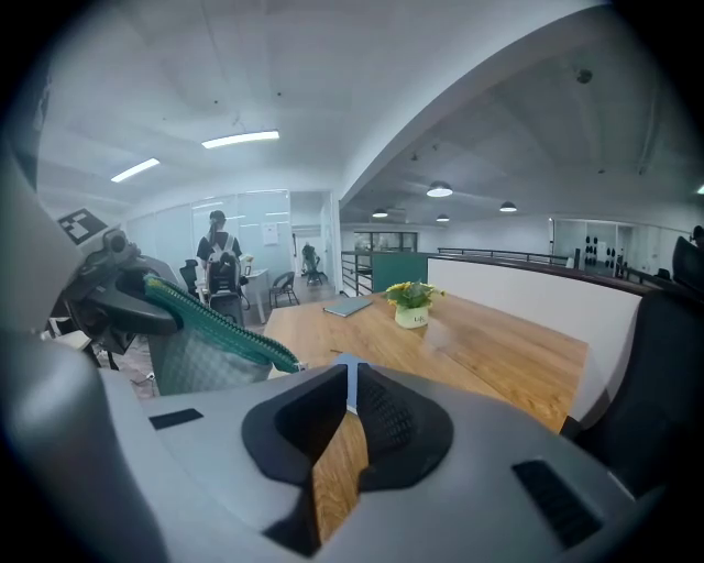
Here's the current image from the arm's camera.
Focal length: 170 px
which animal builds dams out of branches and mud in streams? beavers build dams like that.
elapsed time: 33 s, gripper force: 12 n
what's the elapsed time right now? 33 seconds
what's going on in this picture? a gripper is holding up a green zippered pouch beside a wooden table in a bright office, with a flower pot on the table and a person in the background.
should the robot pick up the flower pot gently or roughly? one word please gently
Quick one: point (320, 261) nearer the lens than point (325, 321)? No
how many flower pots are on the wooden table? just one
